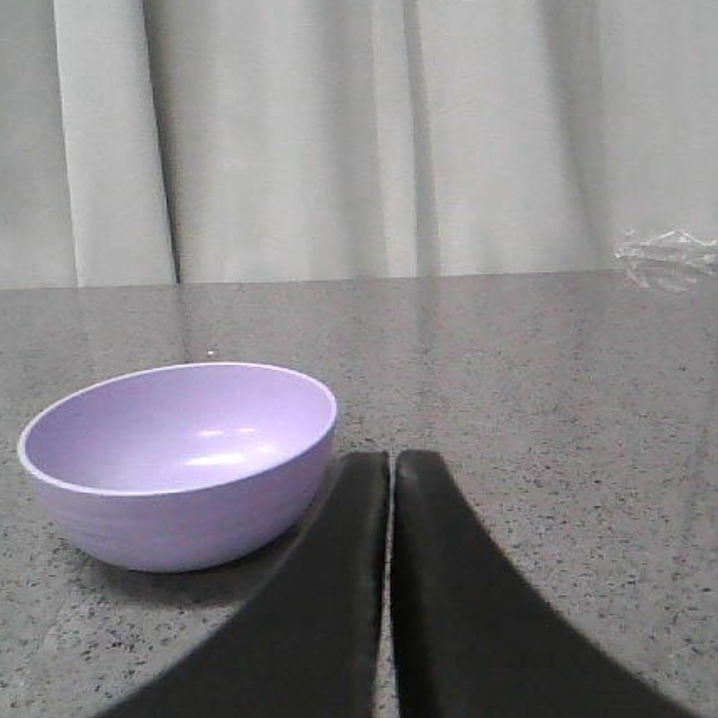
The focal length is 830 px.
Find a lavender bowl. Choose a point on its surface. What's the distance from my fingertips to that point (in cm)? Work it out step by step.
Where the fingertips would meet: pixel (394, 513), depth ≈ 12.0 cm
Lavender bowl: pixel (165, 469), depth ≈ 40.0 cm
Ahead = object depth − fingertip depth = 40.0 − 12.0 = 28.0 cm
Right of the fingertips ≈ -10.9 cm
Down from the fingertips ≈ 4.9 cm
Total distance = √(ahead² + right² + down²) = √(28.0² + (-10.9)² + 4.9²) = 30.4 cm
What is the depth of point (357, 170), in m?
0.796
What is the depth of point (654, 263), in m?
0.816
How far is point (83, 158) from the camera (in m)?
0.770
